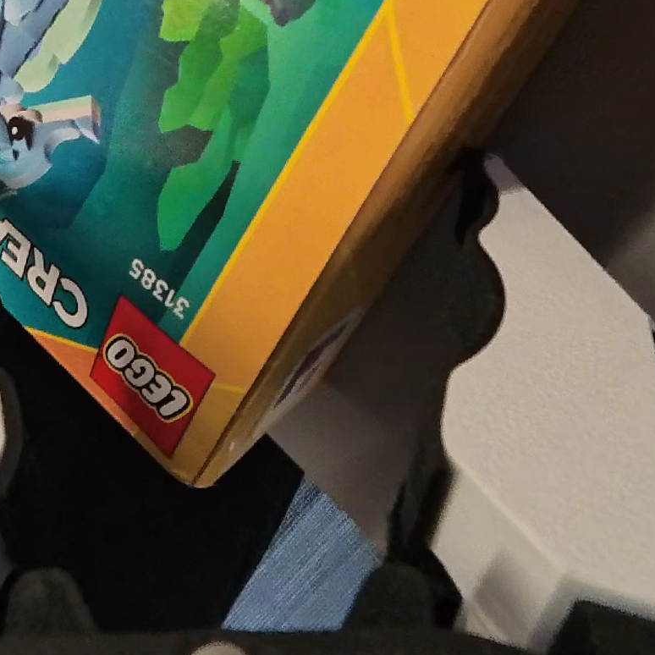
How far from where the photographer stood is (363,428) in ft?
0.624

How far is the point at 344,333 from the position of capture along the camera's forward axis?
160mm

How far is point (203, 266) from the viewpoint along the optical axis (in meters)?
0.118

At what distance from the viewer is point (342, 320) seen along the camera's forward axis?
14.2 cm

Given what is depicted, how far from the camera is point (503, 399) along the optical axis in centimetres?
8.4

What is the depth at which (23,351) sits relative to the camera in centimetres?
31.0

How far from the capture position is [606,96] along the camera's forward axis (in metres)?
0.139

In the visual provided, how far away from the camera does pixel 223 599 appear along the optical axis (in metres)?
0.407
